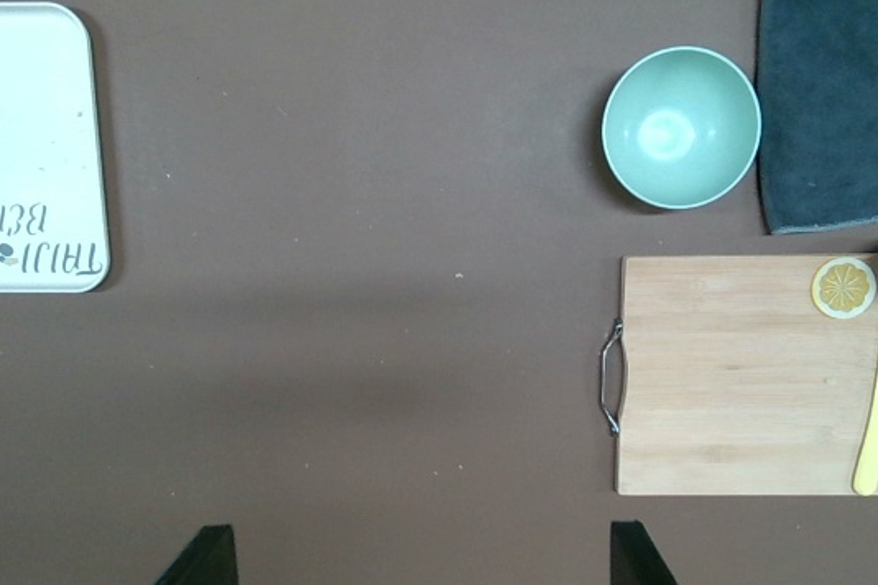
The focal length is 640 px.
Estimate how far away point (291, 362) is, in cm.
62.6
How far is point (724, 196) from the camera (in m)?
0.592
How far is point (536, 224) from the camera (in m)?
0.600
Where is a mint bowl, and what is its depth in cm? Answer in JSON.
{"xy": [681, 127], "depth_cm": 57.0}
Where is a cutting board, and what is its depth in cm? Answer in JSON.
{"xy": [776, 373], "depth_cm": 60.6}
